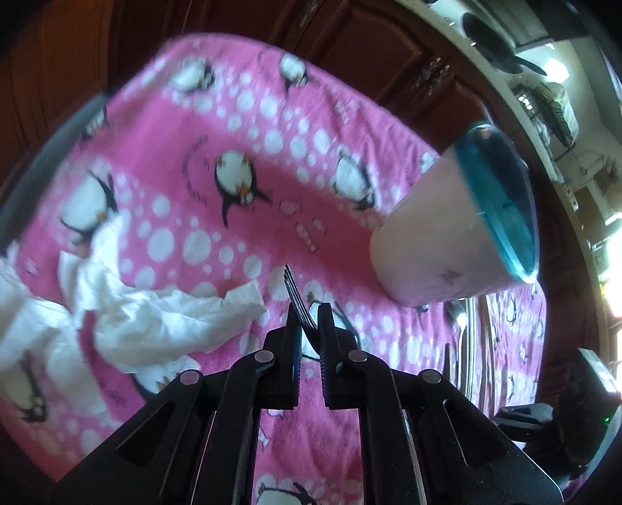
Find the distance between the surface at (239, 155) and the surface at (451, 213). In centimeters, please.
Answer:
About 15.5 cm.
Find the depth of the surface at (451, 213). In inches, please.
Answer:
That's 4.7 in.
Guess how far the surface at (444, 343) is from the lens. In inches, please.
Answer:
Looks like 8.2 in.
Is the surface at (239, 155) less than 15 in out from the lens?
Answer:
yes
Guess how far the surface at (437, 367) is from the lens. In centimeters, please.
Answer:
19.1 cm, roughly.
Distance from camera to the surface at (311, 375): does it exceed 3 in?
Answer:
yes
